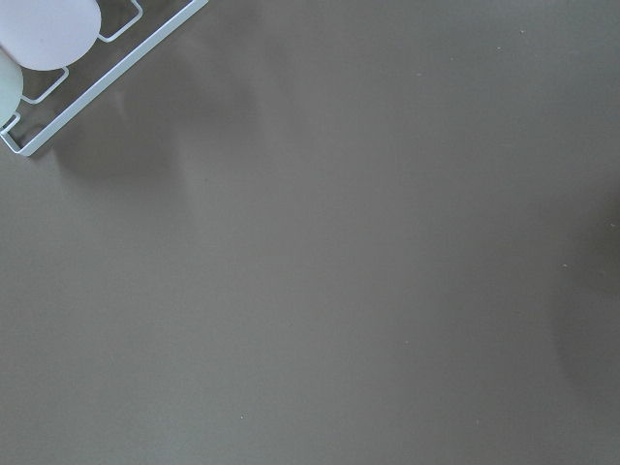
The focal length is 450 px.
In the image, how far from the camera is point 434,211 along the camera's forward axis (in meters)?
0.397

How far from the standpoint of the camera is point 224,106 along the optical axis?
0.408 m

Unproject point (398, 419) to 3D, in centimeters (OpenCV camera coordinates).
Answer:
(7.7, 16.1, 39.2)

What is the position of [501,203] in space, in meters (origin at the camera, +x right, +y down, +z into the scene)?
(0.167, -0.027, 0.394)

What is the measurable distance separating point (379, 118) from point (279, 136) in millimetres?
90

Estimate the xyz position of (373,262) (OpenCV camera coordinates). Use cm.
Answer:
(5.6, 2.4, 39.8)

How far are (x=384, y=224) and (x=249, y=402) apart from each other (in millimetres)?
198

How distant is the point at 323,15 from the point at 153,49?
0.518 feet

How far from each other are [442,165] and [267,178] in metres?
0.155

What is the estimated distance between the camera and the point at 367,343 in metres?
0.396

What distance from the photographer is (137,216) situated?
0.409 metres

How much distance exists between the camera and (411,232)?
1.303ft

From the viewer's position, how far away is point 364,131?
40.2 cm

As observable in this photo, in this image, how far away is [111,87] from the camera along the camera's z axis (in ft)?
1.358

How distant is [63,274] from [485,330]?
38.1cm

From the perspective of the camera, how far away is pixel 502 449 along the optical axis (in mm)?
387

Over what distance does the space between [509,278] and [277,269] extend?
0.202 metres

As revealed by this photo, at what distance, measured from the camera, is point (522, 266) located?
0.392m
